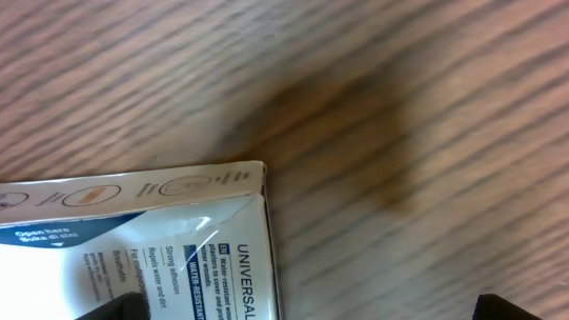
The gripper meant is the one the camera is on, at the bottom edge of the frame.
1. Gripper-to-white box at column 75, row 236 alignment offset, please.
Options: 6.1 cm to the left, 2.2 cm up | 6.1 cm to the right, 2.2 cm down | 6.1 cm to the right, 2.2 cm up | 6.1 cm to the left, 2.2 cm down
6.1 cm to the left, 2.2 cm up
